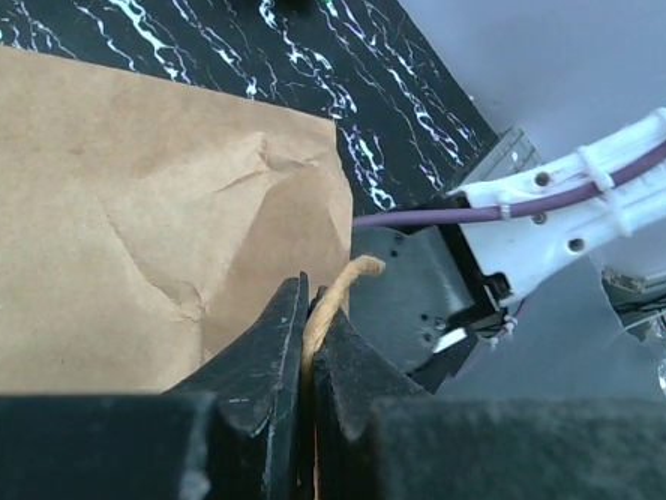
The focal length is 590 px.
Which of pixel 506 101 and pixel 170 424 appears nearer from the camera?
pixel 170 424

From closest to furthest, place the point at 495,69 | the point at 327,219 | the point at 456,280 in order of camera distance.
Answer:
1. the point at 327,219
2. the point at 456,280
3. the point at 495,69

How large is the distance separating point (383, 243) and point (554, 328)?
516 millimetres

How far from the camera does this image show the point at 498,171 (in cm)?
76.6

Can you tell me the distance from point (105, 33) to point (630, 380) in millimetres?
751

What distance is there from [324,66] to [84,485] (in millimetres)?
632

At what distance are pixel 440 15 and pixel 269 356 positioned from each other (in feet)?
2.573

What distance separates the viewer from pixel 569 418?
0.033 metres

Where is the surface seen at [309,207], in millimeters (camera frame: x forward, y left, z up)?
(157, 6, 11)

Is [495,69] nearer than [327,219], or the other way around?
[327,219]

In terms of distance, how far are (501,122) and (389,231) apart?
606mm

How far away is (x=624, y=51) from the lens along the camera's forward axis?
27.72 inches

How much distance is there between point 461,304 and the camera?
0.281 metres

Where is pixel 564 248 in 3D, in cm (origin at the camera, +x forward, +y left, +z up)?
(28.8, -11.2, 0.1)

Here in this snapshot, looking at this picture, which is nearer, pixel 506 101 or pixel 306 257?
pixel 306 257

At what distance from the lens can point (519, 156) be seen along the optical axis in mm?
815

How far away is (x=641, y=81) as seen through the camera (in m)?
0.714

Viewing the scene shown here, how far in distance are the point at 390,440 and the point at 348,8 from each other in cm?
72.8

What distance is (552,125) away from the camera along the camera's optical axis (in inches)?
31.77

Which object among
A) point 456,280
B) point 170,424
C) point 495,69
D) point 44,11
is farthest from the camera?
point 495,69

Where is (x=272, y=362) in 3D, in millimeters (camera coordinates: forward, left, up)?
(92, 10, -17)

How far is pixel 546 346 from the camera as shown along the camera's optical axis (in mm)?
701

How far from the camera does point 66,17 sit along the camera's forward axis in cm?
44.8
